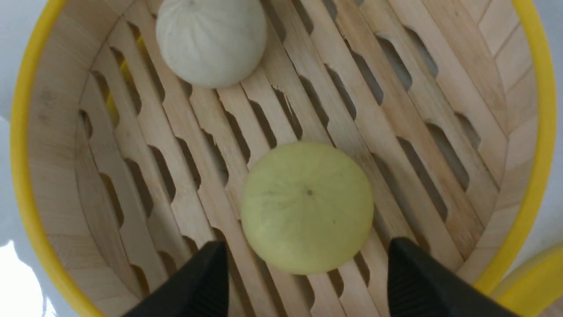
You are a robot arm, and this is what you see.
1. From the camera's angle, does the yellow bun located at x=307, y=206 head right if it's pushed away from the cream bun located at x=211, y=39?
(a) yes
(b) no
a
2. Rotate this picture by 180°. Which side is the yellow bun located at x=307, y=206 on relative to the cream bun located at x=211, y=39, left or right?
(a) right
(b) left
b
